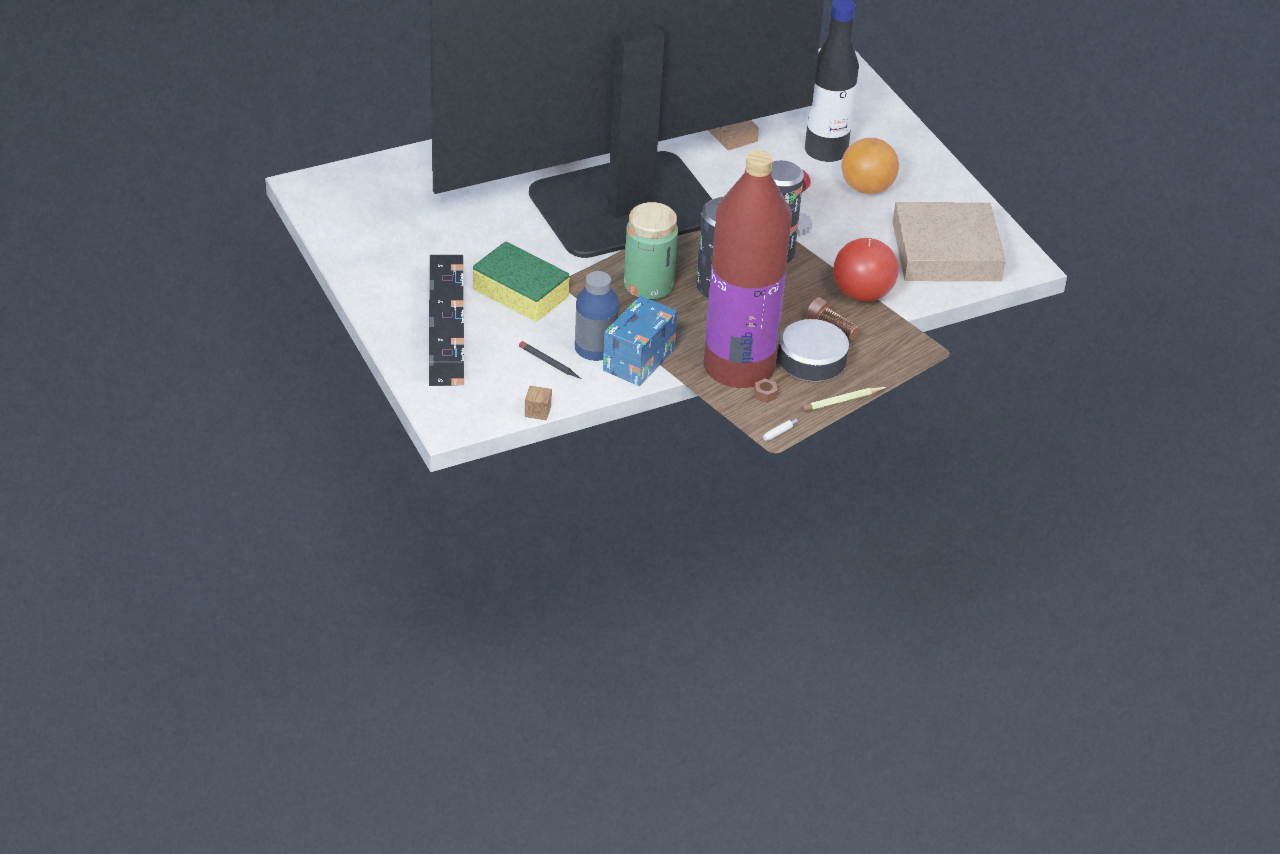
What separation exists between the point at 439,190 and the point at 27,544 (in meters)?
1.02

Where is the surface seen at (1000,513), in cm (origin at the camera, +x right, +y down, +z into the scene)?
(56.4, 13.5, 380.0)

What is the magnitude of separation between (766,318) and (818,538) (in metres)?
0.92

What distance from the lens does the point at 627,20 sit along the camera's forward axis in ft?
9.84

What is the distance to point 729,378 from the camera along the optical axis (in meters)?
2.94

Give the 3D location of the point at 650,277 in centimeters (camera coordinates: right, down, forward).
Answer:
(1.3, -18.6, 302.9)

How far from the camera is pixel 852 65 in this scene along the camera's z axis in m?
3.21

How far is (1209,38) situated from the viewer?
15.878 feet

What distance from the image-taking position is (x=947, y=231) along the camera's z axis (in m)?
3.14

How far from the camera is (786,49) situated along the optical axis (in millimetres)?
3144

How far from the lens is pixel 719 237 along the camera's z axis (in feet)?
9.25

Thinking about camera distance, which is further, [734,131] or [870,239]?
[734,131]

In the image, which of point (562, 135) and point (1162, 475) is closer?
point (562, 135)

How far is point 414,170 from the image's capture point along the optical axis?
10.629 feet

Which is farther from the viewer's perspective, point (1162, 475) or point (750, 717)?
point (1162, 475)

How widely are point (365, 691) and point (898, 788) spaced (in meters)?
0.77

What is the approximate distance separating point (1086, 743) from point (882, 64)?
5.626 feet

